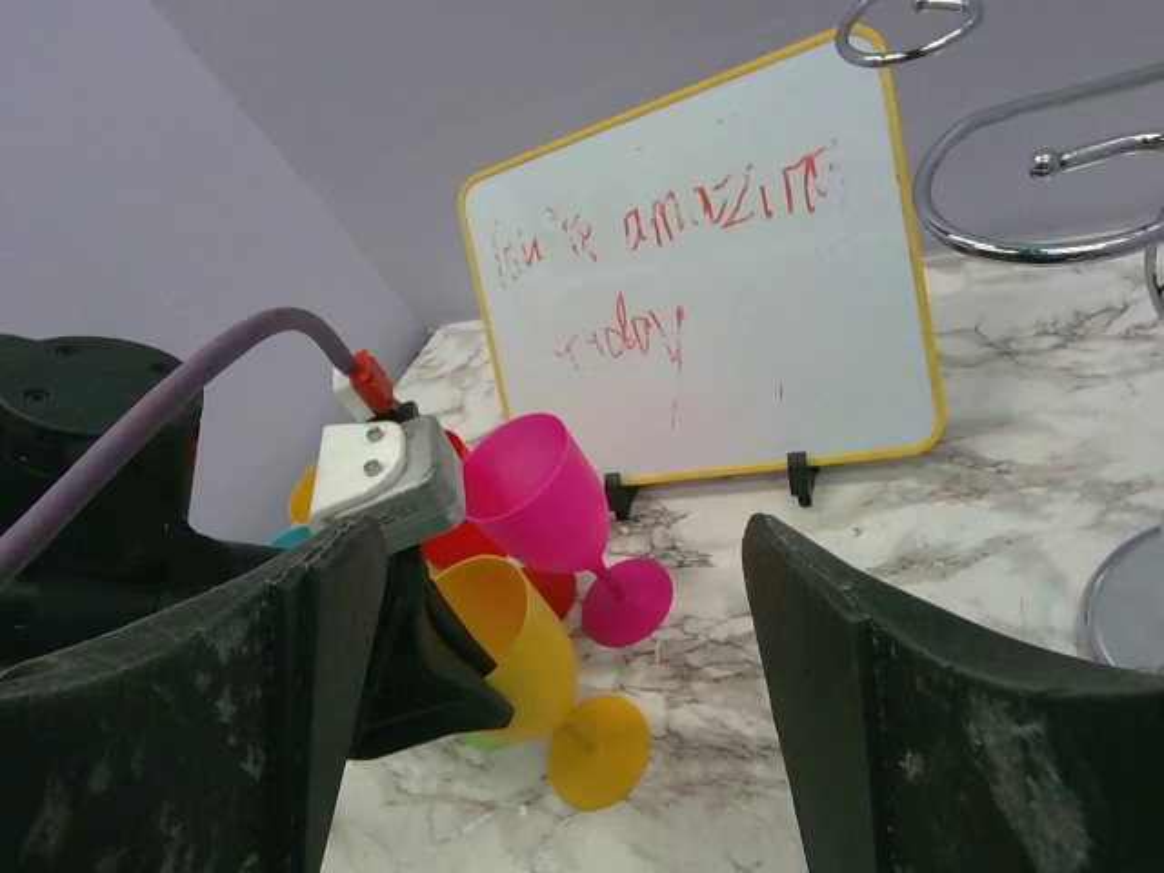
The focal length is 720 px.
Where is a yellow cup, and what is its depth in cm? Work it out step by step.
Position in the image: (486, 590)
Edge pixels: (483, 556), (544, 735)
Span in the image = √((544 − 483)² + (735 − 556)²) = 189 px
True span ≈ 10.1 cm
Depth = focal length × true span ÷ span in the image = 720 × 10.1 ÷ 189 = 38.5 cm
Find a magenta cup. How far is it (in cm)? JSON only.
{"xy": [555, 517], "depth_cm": 41.9}
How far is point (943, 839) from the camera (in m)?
0.07
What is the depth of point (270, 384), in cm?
87.7
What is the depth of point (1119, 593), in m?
0.37
